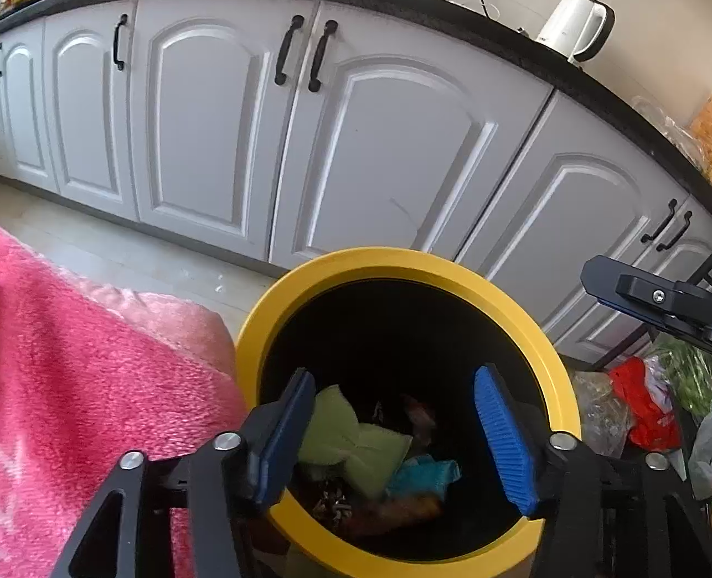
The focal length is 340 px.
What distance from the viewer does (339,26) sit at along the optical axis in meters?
0.411

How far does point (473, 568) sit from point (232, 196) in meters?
0.734

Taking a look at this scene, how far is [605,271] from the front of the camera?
0.120 m

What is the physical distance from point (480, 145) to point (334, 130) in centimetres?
25.1

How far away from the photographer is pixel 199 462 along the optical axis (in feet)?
0.222

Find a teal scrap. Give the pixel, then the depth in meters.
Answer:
(427,474), 0.326 meters

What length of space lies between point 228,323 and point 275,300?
617 mm

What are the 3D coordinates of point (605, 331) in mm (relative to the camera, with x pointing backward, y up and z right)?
(-753, -117, 684)

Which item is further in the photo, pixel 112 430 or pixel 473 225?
pixel 473 225

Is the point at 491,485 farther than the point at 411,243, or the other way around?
the point at 411,243

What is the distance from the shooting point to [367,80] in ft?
1.547

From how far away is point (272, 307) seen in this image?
0.236m

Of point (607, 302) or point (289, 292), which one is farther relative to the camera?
point (289, 292)

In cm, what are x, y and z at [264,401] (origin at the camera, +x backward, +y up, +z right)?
(-21.0, -7.3, -6.1)

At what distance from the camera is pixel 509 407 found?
0.089 meters

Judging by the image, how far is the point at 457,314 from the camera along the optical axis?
319 mm

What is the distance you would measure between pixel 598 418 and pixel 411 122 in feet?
2.711

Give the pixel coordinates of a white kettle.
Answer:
(577, 26)

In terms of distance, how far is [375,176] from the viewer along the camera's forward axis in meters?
0.597
